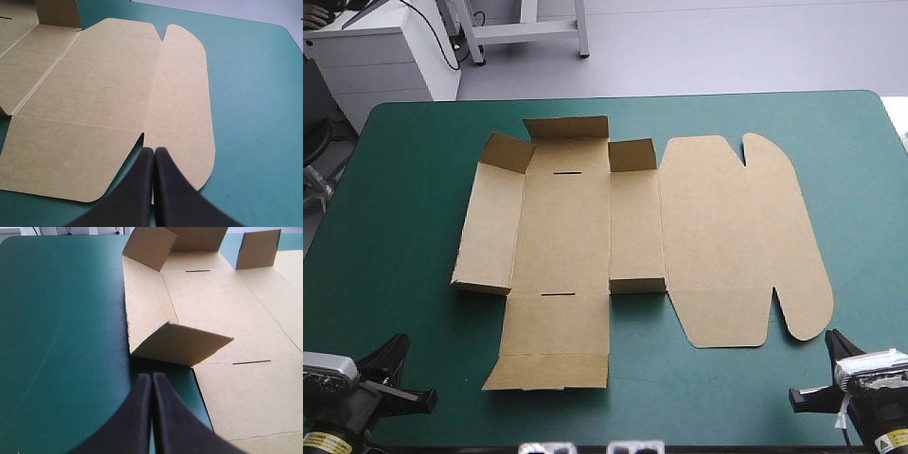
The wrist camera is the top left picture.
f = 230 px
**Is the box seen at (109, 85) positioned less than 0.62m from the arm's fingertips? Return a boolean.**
True

